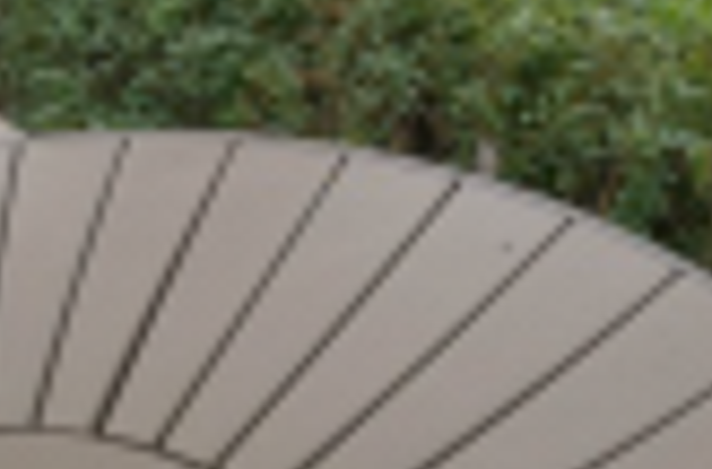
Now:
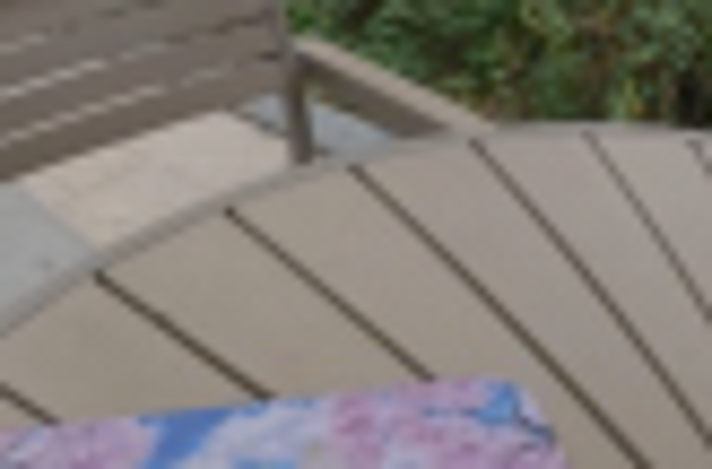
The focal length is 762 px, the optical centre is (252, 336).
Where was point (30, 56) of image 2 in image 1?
out of view
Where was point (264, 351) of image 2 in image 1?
out of view
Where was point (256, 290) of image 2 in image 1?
out of view
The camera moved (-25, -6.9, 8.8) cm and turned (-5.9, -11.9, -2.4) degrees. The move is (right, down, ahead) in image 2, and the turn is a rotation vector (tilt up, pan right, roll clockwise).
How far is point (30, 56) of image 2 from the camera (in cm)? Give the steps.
Same point in image 1: out of view, so can't triangulate
Depth: about 74.7 cm
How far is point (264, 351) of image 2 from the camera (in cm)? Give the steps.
Same point in image 1: out of view, so can't triangulate
Depth: about 30.9 cm
